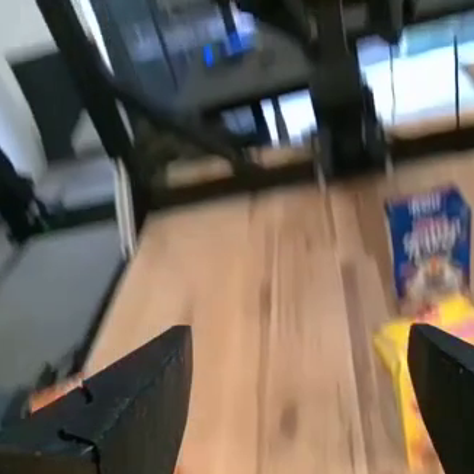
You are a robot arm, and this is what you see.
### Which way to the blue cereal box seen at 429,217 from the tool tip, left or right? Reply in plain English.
Right.

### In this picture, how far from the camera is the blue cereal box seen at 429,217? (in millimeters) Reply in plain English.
Maybe 431 mm.

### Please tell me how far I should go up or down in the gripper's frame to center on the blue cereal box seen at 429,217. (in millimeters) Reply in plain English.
Move the gripper 57 mm down.

